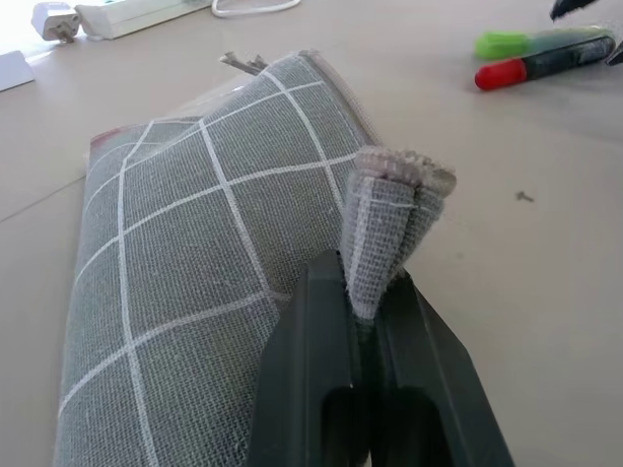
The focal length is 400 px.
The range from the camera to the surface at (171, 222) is 0.116m.
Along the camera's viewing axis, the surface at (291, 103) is 0.140m out.
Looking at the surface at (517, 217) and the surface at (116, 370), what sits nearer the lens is the surface at (116, 370).
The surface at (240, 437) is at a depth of 0.076m.
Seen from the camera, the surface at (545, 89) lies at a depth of 0.274m.
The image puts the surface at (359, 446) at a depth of 0.062m.
